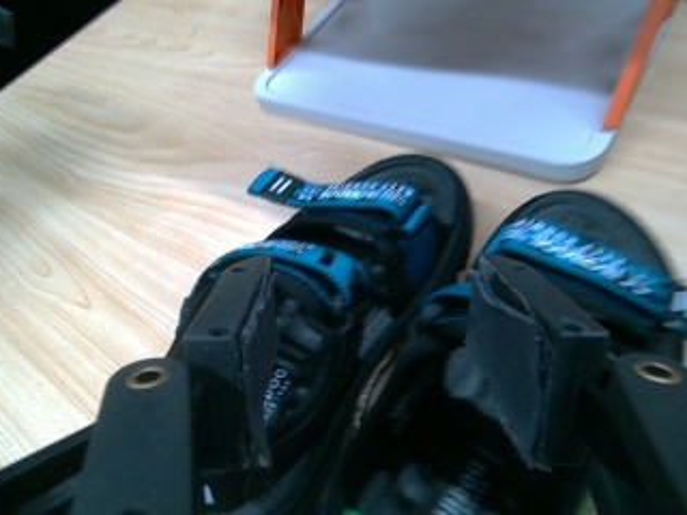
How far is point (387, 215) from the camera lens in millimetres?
193

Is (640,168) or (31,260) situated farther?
(31,260)

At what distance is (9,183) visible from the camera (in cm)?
36.8

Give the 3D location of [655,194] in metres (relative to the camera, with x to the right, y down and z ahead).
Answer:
(0.155, -0.031, 0.232)

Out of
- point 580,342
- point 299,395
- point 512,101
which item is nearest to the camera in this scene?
point 580,342

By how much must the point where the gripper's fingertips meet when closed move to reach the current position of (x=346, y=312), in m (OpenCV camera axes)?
(-0.006, 0.013, 0.055)

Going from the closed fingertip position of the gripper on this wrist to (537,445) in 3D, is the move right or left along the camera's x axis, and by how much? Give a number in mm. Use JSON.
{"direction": "right", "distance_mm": 24}

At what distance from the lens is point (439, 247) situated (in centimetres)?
20.7

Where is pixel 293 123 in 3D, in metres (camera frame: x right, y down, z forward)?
(-0.036, -0.095, 0.328)

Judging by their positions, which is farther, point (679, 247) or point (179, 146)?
point (179, 146)

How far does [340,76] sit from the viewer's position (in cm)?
33.2

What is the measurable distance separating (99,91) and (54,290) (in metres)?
0.222

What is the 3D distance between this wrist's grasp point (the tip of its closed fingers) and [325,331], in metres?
0.054

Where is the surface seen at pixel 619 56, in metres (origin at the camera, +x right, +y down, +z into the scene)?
(0.164, -0.120, 0.279)

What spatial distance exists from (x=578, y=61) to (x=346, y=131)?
14.7 cm

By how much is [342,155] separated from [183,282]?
125 millimetres

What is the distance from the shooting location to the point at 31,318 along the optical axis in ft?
0.913

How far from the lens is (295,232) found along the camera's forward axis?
7.83 inches

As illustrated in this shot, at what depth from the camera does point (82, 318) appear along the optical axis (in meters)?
0.270

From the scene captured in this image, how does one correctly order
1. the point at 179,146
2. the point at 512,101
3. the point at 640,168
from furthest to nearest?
the point at 179,146, the point at 512,101, the point at 640,168

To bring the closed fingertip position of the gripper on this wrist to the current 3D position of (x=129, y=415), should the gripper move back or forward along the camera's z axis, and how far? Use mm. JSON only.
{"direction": "back", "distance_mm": 56}

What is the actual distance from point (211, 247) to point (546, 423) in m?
0.235

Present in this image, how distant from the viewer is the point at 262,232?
0.906 ft

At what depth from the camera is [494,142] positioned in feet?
0.855

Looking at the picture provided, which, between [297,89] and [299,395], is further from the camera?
[297,89]

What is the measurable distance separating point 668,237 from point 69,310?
0.323 m

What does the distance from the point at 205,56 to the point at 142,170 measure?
139 millimetres
